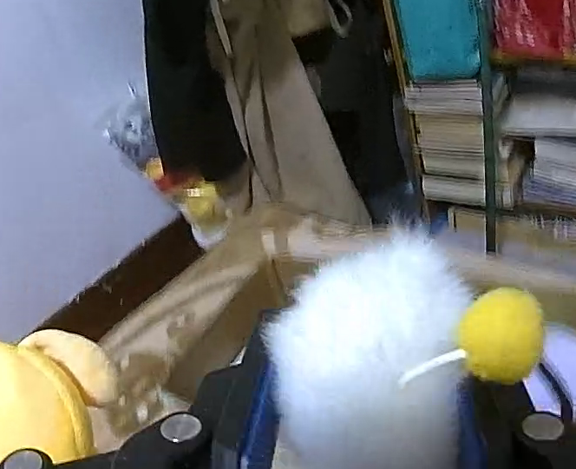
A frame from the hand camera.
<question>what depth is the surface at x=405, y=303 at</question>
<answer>around 9.4 centimetres</answer>
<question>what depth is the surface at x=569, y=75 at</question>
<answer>around 88.3 centimetres</answer>
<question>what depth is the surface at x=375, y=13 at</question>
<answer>around 110.4 centimetres</answer>
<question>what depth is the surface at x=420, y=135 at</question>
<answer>around 107.5 centimetres</answer>
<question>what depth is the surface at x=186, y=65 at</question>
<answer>around 102.0 centimetres</answer>
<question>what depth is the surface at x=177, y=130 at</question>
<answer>around 110.2 centimetres</answer>
